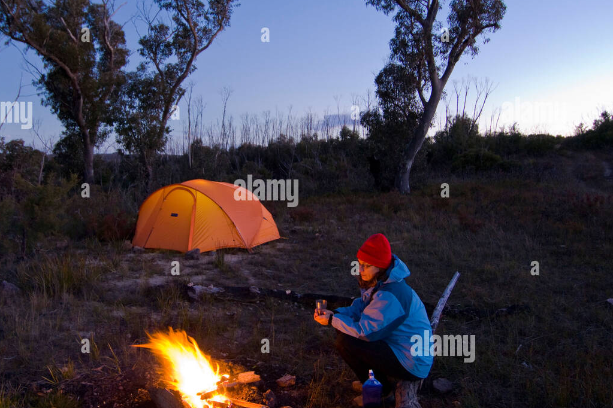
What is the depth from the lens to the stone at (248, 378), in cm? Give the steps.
Edge pixels: (236, 380), (260, 375)
Physical span across the view ≈ 20.1 cm
Apparent span = sqrt((260 - 236)^2 + (380 - 375)^2) = 25 px
Focal length ≈ 430 px
Depth = focal length * physical span / apparent span = 430 * 20.1 / 25 = 345.7 cm
